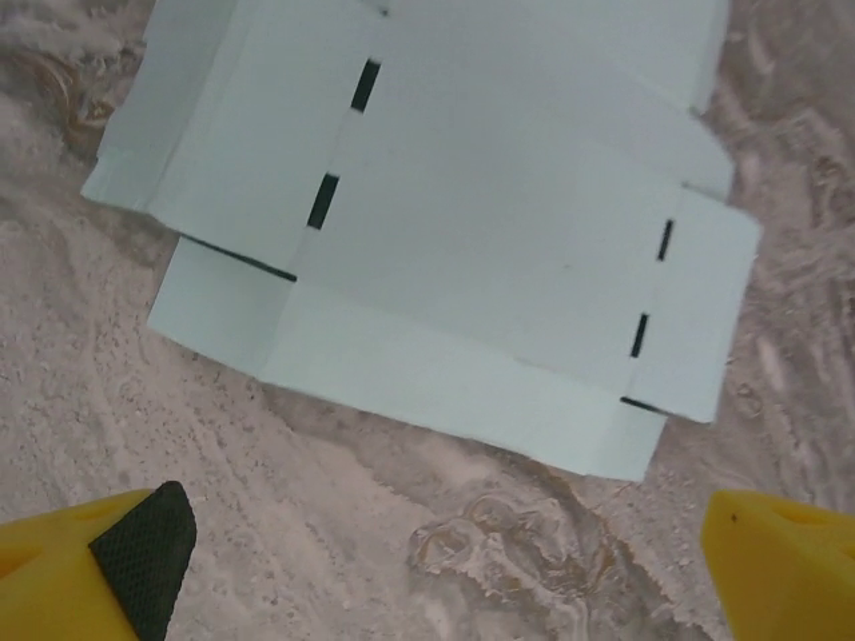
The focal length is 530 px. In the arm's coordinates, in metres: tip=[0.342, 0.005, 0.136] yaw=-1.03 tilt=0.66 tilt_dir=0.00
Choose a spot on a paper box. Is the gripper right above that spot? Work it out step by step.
Paper box: at (454, 227)
Where the gripper would land: (325, 442)
Gap right in the image ≈ 0.041 m
Gap up in the image ≈ 0.082 m
Image right, in the arm's axes = (cos(yaw), sin(yaw)) = (cos(-1.03), sin(-1.03)) = (0.515, -0.857)
Image up, in the arm's axes = (-sin(yaw), cos(yaw)) = (0.857, 0.515)
Move = gap right × image right + gap up × image up = 0.041 × (0.515, -0.857) + 0.082 × (0.857, 0.515) = (0.091, 0.007) m
Target = tip + move = (0.342, 0.005) + (0.091, 0.007) = (0.433, 0.012) m
Distance to move = √(0.091² + 0.007²) = 0.091 m
Lined up (within 0.02 m)? 0.091 ≥ 0.02, so no
